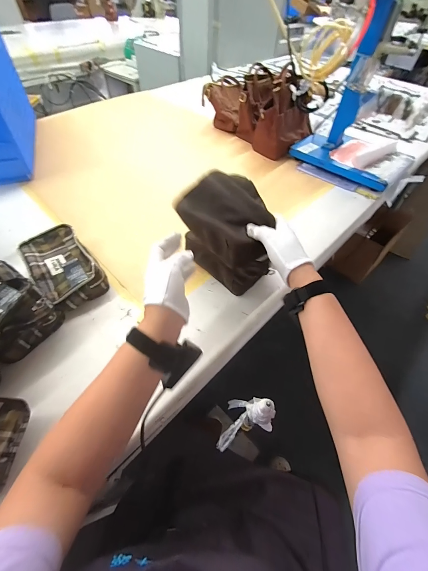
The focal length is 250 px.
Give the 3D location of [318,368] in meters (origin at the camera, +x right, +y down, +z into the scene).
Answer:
(0.144, 0.115, 0.350)

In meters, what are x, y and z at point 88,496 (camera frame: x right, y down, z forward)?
(-0.134, 0.226, 0.271)

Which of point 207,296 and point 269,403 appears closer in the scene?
point 269,403

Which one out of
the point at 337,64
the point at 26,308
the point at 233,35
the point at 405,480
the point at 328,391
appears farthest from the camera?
the point at 233,35

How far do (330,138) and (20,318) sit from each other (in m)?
1.065

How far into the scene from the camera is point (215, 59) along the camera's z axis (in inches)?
60.74

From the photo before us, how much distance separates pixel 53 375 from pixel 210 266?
353mm

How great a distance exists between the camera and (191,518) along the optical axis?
455 millimetres

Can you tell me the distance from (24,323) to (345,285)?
172.6 cm

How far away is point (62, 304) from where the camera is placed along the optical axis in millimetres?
500

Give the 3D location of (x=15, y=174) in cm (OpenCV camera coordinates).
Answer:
(-62.1, -34.6, 79.0)

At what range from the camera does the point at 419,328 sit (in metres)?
1.454

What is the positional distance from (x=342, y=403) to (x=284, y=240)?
241mm

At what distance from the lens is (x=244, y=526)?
46.4 cm

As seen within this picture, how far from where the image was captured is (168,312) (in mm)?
317

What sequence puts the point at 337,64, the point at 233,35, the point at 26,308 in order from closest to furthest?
the point at 26,308 < the point at 337,64 < the point at 233,35

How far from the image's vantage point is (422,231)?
1.562 m

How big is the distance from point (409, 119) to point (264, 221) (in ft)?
2.162

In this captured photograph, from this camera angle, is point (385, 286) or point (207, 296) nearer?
point (207, 296)

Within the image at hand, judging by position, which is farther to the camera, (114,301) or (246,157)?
(246,157)

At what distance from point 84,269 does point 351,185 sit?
84.3 centimetres

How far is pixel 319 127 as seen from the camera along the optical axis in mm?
1004

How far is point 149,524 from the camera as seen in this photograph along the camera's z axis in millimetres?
458
